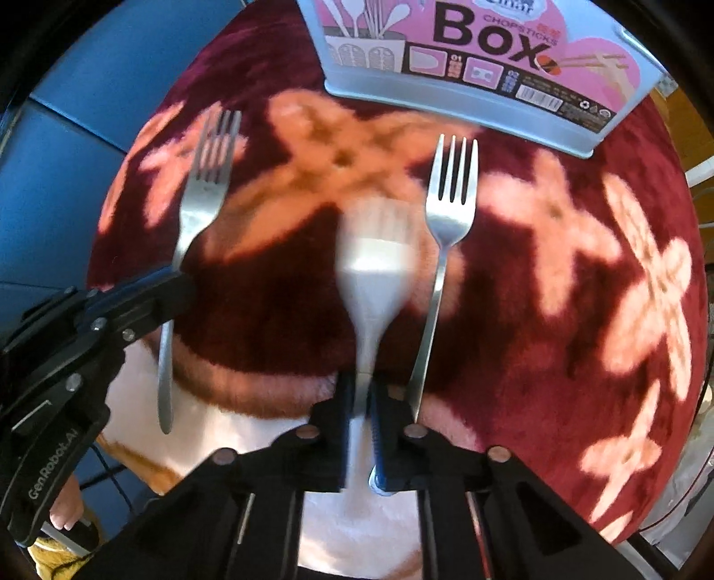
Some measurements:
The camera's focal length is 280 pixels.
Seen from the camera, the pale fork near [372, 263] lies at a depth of 4.4 inches.
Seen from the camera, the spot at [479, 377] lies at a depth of 4.4 inches.
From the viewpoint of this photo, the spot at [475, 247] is 4.6 inches away.
